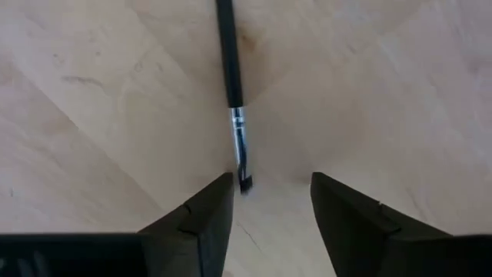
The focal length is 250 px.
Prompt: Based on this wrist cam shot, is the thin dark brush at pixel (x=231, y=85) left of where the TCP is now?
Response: yes

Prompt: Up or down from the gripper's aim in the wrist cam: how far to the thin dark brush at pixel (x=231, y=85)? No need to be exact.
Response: Approximately 4cm up.

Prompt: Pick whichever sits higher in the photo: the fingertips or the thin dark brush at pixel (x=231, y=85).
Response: In the photo, the thin dark brush at pixel (x=231, y=85) appears higher than the fingertips.

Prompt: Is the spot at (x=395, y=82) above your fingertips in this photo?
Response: Yes.

